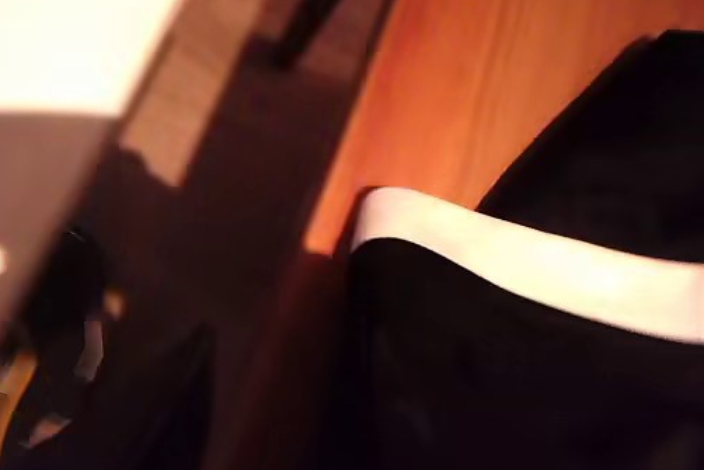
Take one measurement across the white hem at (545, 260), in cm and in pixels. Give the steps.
Physical size ≈ 2.6 cm
Edge pixels: (536, 300), (552, 234)
Apparent size = √((552 - 536)² + (300 - 234)²) = 68 px
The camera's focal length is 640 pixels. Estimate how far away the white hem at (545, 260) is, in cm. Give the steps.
Depth = focal length × physical size / apparent size = 640 × 2.6 / 68 = 24.5 cm
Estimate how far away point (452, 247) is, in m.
0.226
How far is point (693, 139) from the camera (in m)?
0.267
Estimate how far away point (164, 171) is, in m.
0.218
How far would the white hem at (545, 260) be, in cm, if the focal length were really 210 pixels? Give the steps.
Depth = focal length × physical size / apparent size = 210 × 2.6 / 68 = 8.0 cm
